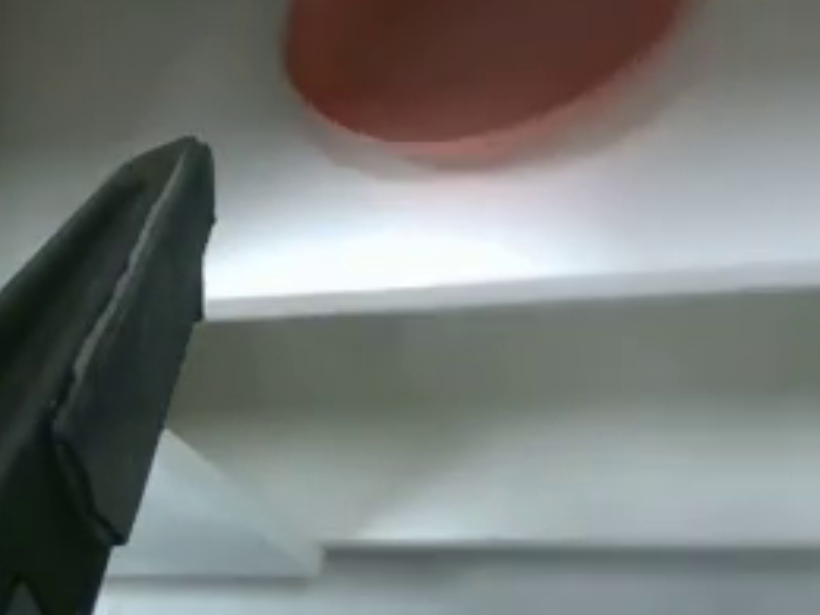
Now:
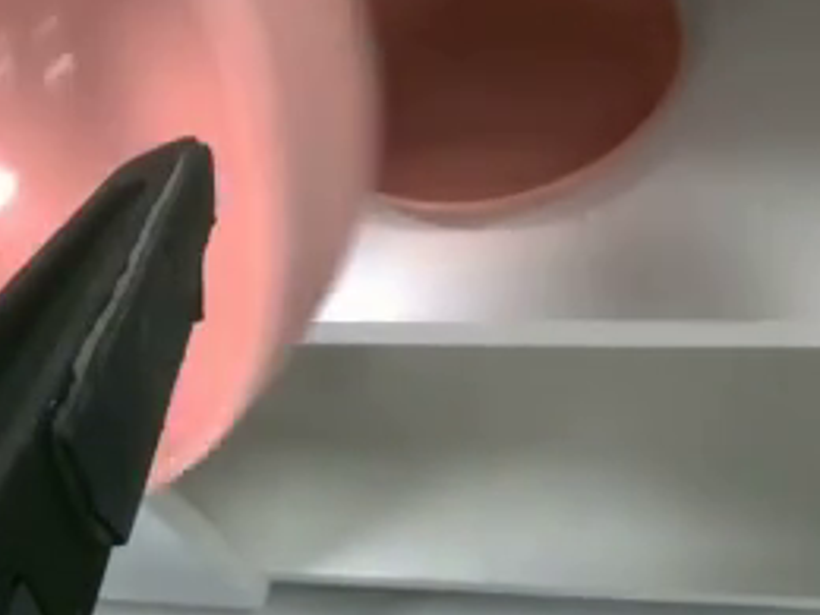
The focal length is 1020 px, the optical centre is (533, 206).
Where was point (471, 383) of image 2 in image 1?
[508, 339]
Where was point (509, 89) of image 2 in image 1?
[512, 30]
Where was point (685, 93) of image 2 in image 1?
[698, 19]
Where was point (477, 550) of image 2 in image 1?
[524, 507]
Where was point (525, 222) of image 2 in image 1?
[535, 167]
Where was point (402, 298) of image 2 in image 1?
[412, 255]
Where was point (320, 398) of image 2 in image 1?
[357, 364]
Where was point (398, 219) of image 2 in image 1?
[405, 174]
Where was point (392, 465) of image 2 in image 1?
[433, 426]
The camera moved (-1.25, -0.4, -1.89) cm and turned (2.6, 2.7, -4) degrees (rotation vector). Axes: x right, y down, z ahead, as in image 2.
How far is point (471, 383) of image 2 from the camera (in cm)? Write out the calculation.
Match in image 1: (508, 339)
Lens distortion: small
Without the rotation = (508, 339) rotated by (-2.6, -2.7, 4) degrees = (449, 383)
Shift in x = 449 - 471 = -22 px
Pixels from centre = 449 - 533 = -84 px
Depth = (focal length * move right - pixels from centre * move ahead) / shift = (1020 * (-1.25) - (-84) * (-1.89)) / (-22) = (-1275 - 158.76) / (-22) = -1433.76 / (-22) = 65.2 cm
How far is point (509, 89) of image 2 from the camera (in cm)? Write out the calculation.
Match in image 1: (512, 30)
Lens distortion: small
Without the rotation = (512, 30) rotated by (-2.6, -2.7, 4) degrees = (475, 74)
Shift in x = 475 - 509 = -34 px
Pixels from centre = 475 - 533 = -58 px
Depth = (focal length * move right - pixels from centre * move ahead) / shift = (1020 * (-1.25) - (-58) * (-1.89)) / (-34) = (-1275 - 109.62) / (-34) = -1384.62 / (-34) = 40.7 cm
